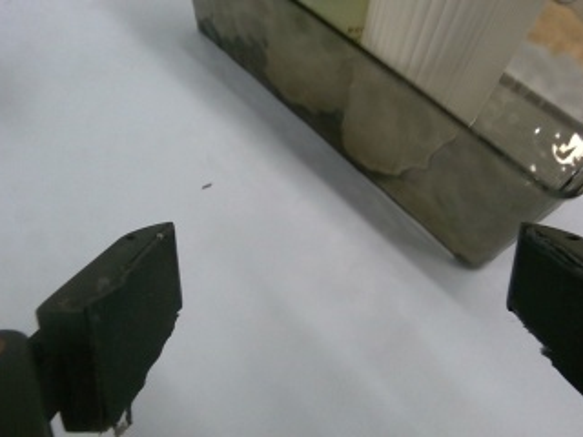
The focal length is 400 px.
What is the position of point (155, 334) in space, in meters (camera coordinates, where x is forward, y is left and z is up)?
(0.083, 0.028, -0.024)

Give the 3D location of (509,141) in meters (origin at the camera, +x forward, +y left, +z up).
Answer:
(0.249, -0.141, 0.050)

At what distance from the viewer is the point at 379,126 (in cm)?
19.2

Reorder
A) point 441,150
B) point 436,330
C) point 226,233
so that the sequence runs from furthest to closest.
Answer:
point 226,233, point 436,330, point 441,150

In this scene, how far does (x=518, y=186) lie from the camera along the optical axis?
5.75 inches

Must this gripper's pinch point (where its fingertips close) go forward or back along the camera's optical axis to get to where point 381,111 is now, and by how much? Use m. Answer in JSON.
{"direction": "forward", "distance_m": 0.073}

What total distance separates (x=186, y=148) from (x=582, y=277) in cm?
21.2

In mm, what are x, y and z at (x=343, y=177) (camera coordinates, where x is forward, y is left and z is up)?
(233, -31, 24)

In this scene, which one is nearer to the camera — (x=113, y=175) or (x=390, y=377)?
(x=390, y=377)

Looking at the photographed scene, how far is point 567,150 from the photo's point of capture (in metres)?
0.246

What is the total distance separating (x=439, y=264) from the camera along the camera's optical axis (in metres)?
0.207

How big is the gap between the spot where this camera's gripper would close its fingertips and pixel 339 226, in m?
0.105

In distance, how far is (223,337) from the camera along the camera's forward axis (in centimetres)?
18.7

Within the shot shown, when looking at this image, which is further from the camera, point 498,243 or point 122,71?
point 122,71

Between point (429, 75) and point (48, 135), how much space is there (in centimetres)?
21.8

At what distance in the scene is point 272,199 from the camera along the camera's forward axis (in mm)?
224

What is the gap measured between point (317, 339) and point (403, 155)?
0.097 metres

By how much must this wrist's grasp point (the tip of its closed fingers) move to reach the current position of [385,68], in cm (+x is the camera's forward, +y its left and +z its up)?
(5.6, -2.6, 7.1)

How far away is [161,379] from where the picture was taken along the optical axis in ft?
0.581

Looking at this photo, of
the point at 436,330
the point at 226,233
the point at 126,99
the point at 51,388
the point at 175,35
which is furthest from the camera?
the point at 175,35

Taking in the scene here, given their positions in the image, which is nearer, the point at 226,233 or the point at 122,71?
the point at 226,233

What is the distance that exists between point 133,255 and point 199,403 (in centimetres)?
11.8

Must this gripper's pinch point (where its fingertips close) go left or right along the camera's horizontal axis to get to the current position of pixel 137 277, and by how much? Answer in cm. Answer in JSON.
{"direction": "left", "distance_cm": 4.3}

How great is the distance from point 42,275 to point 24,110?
0.117m

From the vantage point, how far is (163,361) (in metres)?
0.181

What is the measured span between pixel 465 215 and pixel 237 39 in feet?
0.583

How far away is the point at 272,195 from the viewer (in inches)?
8.87
